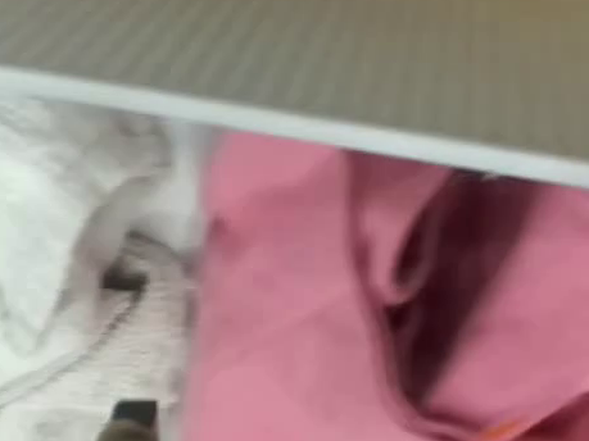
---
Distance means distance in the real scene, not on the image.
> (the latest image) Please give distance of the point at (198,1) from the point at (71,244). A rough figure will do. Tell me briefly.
About 11 centimetres apart.
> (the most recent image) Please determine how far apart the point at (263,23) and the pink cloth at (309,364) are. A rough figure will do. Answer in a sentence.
That's roughly 10 centimetres.
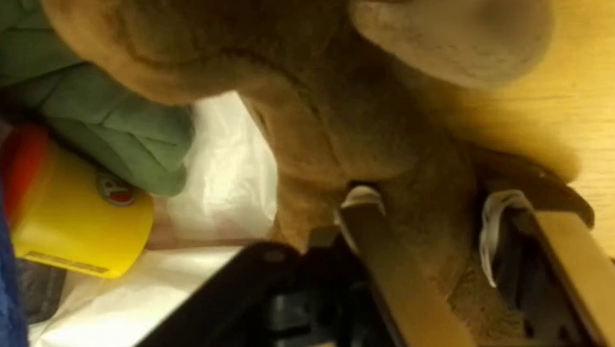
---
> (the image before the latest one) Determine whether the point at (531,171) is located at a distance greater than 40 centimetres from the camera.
No
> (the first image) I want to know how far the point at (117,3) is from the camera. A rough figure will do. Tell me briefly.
Roughly 23 centimetres.
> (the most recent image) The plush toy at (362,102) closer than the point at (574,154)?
Yes
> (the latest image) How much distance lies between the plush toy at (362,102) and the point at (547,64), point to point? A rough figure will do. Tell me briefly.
Around 7 centimetres.
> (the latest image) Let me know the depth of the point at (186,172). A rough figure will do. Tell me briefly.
Approximately 23 centimetres.
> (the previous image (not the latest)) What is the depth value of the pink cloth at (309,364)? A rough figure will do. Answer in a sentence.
The camera is 27 centimetres from the pink cloth at (309,364).
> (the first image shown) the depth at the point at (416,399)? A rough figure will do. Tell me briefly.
Estimated at 28 centimetres.
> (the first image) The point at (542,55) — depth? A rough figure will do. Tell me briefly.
Estimated at 23 centimetres.
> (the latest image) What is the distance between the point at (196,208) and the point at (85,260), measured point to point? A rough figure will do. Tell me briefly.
Looks like 5 centimetres.
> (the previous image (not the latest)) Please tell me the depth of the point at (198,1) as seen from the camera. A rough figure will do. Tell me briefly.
Around 24 centimetres.
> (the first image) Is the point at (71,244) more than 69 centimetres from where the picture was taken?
No
